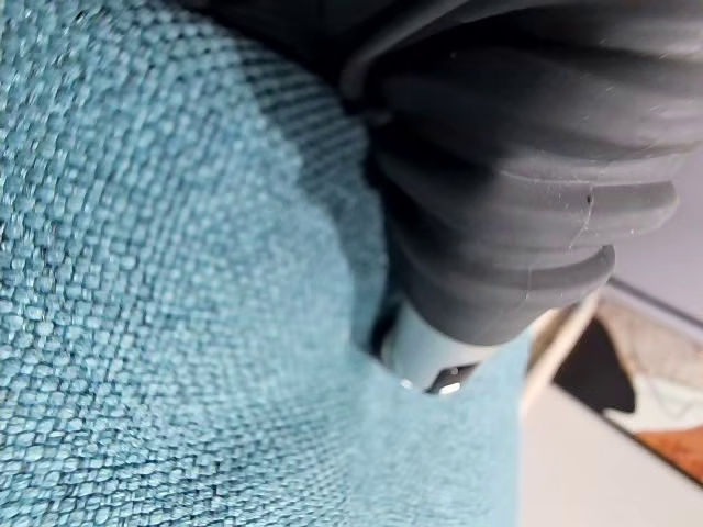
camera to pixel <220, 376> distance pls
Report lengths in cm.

Approx. 8.1 cm

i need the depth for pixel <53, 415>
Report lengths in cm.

Approx. 6.5 cm

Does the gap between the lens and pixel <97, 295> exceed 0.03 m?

Yes

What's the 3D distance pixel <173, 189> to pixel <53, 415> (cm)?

Approx. 4.8 cm

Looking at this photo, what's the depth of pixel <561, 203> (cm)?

Approx. 6.5 cm

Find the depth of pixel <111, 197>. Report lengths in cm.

Approx. 6.3 cm

